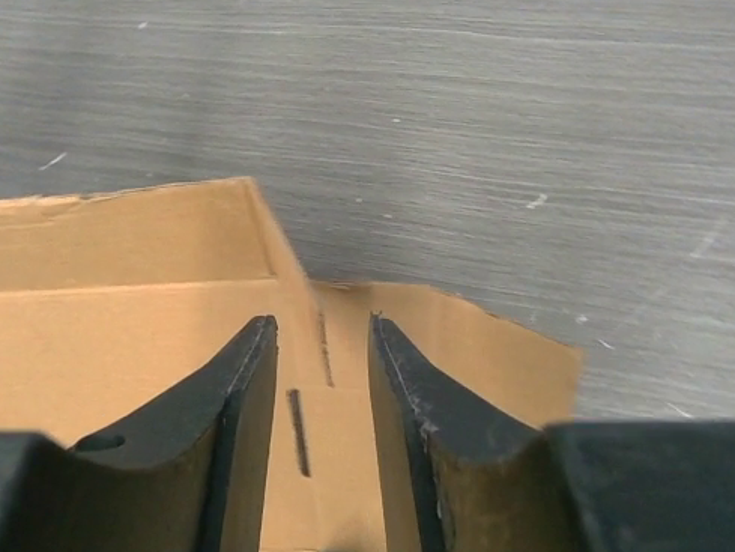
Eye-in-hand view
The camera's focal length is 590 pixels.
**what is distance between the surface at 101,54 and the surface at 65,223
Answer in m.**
Approx. 0.28 meters.

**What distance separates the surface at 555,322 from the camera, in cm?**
Approx. 34 centimeters.

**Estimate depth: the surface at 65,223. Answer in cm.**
Approx. 21 centimeters.

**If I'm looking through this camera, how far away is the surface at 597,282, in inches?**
Approx. 13 inches.

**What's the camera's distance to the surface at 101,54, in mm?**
Approx. 431 millimeters.

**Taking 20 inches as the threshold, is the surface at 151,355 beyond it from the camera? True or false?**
False.

